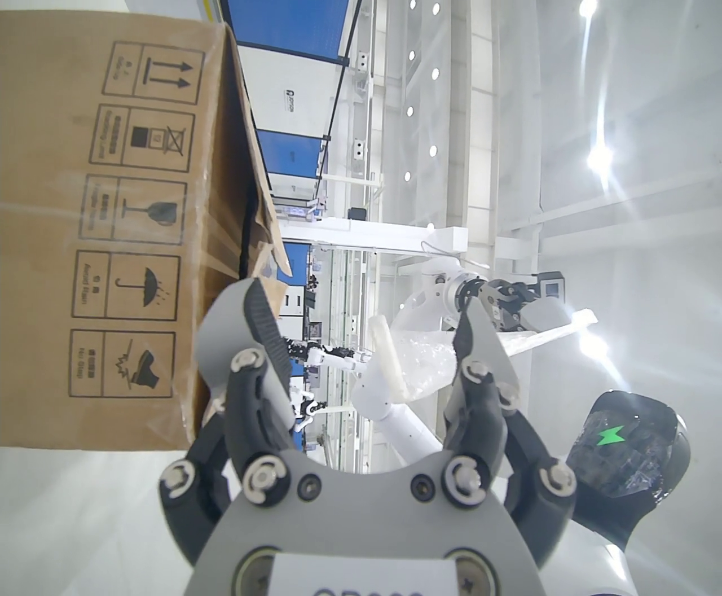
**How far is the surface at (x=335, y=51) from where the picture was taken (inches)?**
92.5 inches

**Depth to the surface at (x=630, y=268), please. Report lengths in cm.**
343.1 centimeters

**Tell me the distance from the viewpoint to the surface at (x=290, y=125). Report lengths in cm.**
345.1 centimeters

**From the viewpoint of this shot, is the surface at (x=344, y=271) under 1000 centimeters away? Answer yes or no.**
yes

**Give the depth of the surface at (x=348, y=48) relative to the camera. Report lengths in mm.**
2317 millimeters

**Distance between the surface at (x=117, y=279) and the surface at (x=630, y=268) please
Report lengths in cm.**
493.2 centimeters

